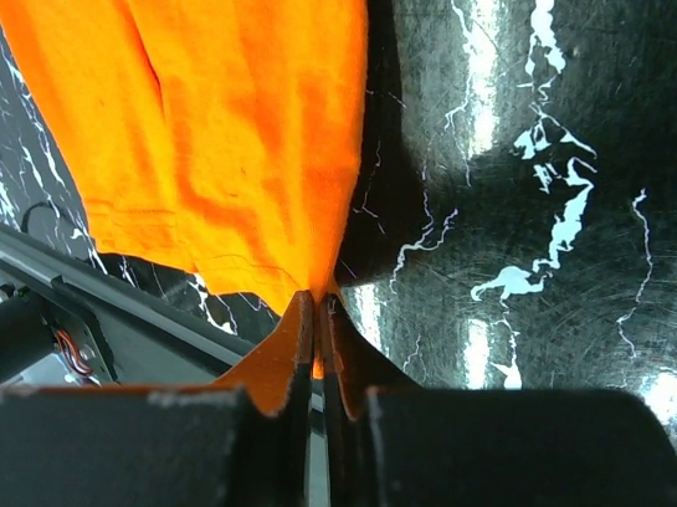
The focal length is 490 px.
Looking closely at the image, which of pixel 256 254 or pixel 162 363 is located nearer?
pixel 256 254

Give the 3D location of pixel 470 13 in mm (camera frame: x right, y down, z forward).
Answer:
(31, -56, 112)

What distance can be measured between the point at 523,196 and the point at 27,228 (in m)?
0.39

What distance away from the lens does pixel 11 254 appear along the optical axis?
0.45m

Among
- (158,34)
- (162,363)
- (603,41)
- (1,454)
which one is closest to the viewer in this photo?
(1,454)

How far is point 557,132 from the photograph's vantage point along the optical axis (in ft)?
0.37

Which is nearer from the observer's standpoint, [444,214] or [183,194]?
[444,214]

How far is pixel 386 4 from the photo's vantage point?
12.3 cm

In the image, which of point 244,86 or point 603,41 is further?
point 244,86

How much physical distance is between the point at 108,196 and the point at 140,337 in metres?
0.12

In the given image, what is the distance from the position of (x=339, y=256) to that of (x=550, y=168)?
0.08 meters

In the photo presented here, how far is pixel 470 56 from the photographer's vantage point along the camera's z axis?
4.62 inches

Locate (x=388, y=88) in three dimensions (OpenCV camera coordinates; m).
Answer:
(0.014, -0.046, 0.135)

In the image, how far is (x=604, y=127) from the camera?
0.11 meters

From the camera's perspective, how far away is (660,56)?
96mm

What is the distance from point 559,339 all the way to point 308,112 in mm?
98

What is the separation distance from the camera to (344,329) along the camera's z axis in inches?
4.49

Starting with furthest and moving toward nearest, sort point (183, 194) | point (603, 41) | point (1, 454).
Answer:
point (183, 194), point (603, 41), point (1, 454)

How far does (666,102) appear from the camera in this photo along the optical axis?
0.10 metres

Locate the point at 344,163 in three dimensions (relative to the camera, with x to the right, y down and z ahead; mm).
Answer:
(2, -27, 146)

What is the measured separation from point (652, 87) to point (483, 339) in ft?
0.28

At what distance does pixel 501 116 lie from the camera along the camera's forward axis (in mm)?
120

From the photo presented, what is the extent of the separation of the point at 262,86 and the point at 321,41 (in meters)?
0.03
